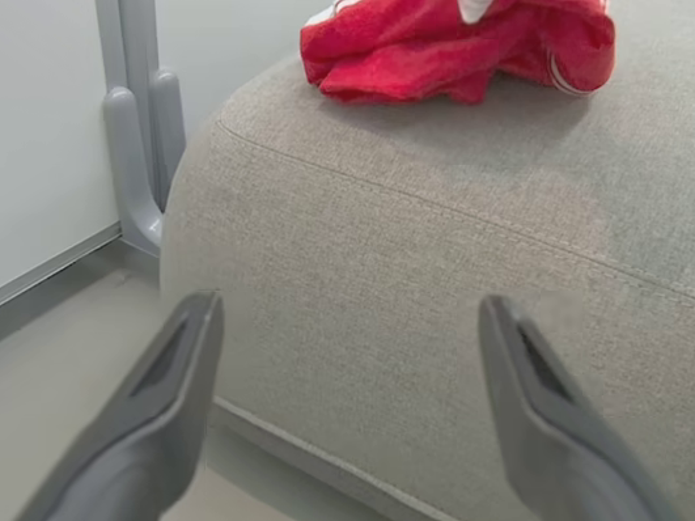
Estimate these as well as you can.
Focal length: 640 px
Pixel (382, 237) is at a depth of 375 millimetres.
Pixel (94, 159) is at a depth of 684 millimetres.
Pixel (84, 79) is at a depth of 635 millimetres.
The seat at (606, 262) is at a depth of 339 millimetres.
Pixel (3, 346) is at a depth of 669 millimetres.
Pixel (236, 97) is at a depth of 460 millimetres.
